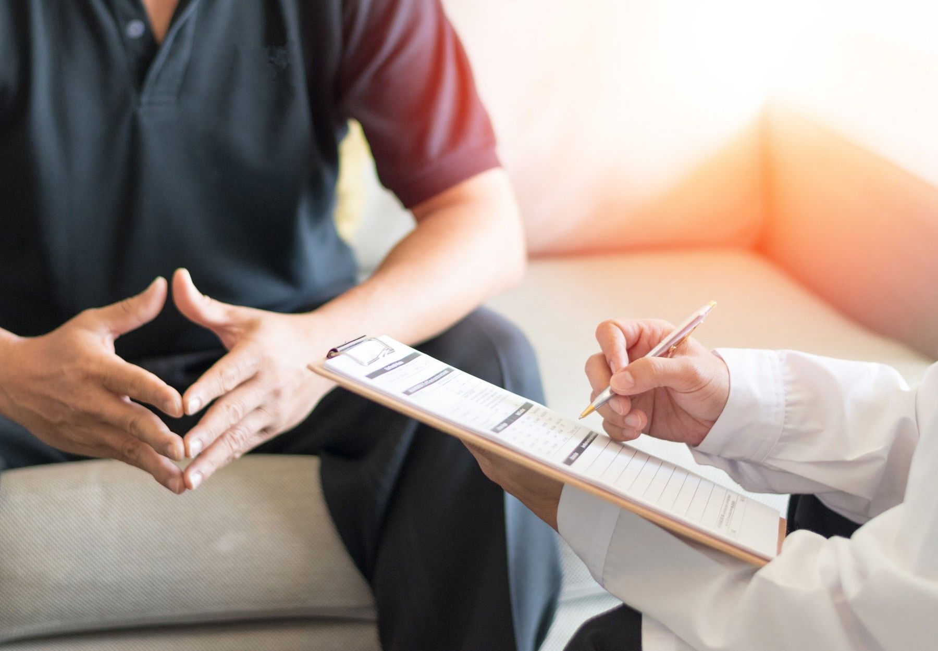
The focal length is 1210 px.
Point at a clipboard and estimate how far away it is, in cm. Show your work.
Pixel: (510, 452)
Edges: (315, 362), (762, 565)
Span in the image = √((762 − 315)² + (565 − 362)²) = 491 px
Actual span ≈ 28.9 cm
Distance = focal length × actual span ÷ span in the image = 1210 × 28.9 ÷ 491 = 71.2 cm
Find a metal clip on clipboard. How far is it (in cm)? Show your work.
Pixel: (362, 350)
Edges: (325, 353), (393, 349)
Span in the image = √((393 − 325)² + (353 − 349)²) = 68 px
Actual span ≈ 4.3 cm
Distance = focal length × actual span ÷ span in the image = 1210 × 4.3 ÷ 68 = 76.5 cm
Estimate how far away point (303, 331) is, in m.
0.945
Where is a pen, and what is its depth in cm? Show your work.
Pixel: (659, 351)
Edges: (580, 417), (716, 302)
Span in the image = √((716 − 580)² + (417 − 302)²) = 178 px
Actual span ≈ 11.8 cm
Distance = focal length × actual span ÷ span in the image = 1210 × 11.8 ÷ 178 = 80.2 cm
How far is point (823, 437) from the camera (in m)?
0.826
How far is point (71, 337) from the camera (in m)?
0.890
